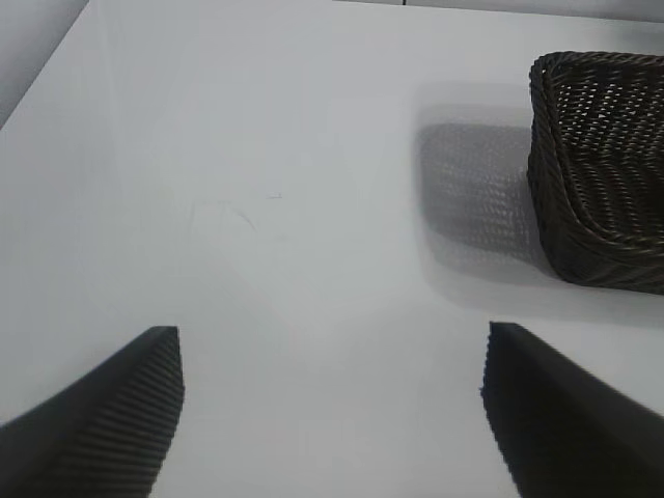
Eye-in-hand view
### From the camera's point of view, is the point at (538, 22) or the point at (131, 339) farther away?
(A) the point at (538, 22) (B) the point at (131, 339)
(A) the point at (538, 22)

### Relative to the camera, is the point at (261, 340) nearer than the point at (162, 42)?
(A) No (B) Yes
(B) Yes

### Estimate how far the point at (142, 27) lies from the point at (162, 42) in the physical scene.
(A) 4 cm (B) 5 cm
(A) 4 cm

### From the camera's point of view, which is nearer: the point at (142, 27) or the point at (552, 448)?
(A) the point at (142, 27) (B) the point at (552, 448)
(B) the point at (552, 448)

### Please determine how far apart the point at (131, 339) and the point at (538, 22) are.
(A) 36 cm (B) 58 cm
(B) 58 cm

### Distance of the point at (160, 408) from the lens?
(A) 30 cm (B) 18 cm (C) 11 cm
(C) 11 cm

